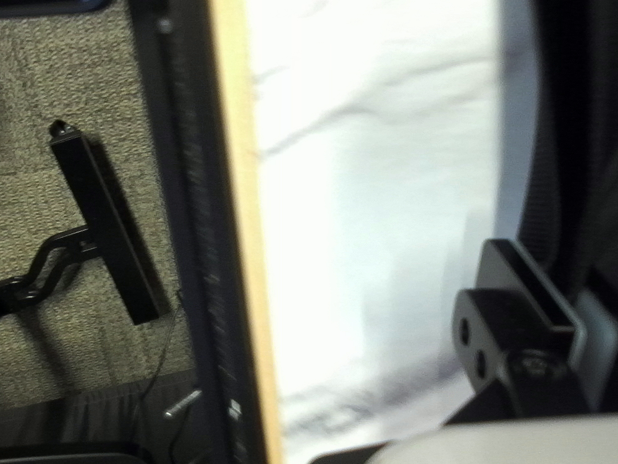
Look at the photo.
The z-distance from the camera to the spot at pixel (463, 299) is 0.15 m.
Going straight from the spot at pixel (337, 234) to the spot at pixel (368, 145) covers 0.03 m.
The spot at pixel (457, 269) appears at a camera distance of 0.22 m.
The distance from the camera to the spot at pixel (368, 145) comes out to 0.19 m.
